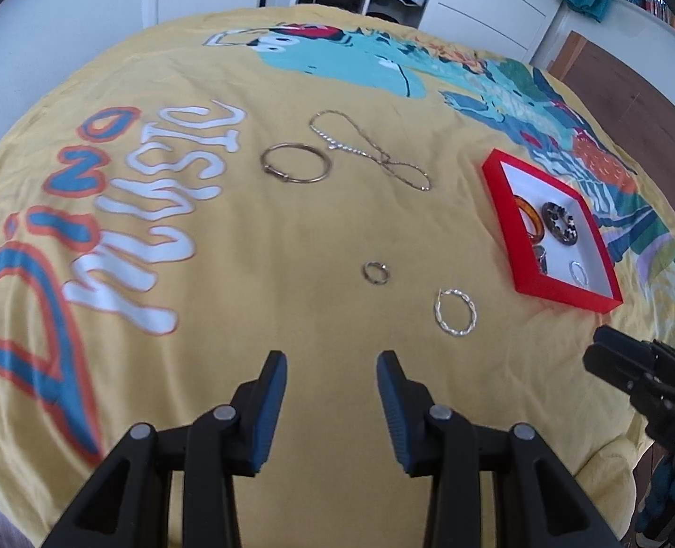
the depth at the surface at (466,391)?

18.6 cm

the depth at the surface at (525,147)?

43.2 cm

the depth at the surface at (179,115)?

26.8 cm

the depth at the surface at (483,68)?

74.7 cm

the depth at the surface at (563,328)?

24.2 cm

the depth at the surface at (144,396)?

13.0 cm

